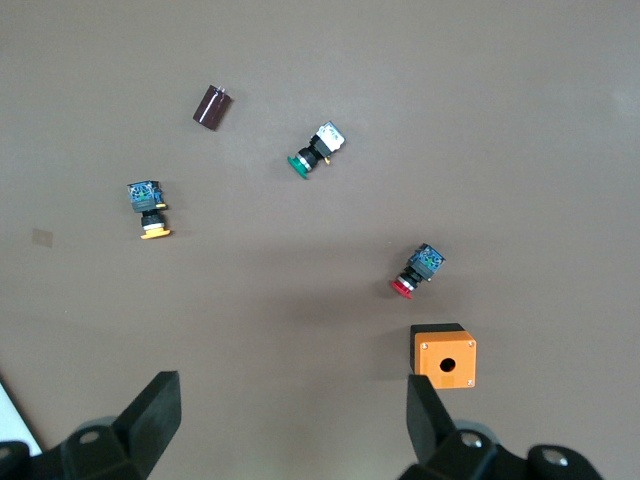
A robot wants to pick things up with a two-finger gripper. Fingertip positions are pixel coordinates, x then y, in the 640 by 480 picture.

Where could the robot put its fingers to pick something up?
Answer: [[304, 136], [332, 168]]

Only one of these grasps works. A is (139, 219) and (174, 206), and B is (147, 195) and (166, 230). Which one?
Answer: A

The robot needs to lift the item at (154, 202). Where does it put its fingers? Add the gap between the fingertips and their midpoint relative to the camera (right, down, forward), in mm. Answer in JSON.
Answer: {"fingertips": [[135, 214], [173, 202]], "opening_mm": 58, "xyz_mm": [-239, -47, 549]}

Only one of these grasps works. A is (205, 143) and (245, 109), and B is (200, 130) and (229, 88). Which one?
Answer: B

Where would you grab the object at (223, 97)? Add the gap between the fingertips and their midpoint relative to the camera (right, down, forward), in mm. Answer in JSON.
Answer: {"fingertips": [[198, 99], [229, 118]], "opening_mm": 49, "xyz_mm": [-148, -181, 526]}

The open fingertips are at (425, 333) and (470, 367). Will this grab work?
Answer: No

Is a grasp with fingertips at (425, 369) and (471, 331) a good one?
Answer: Yes

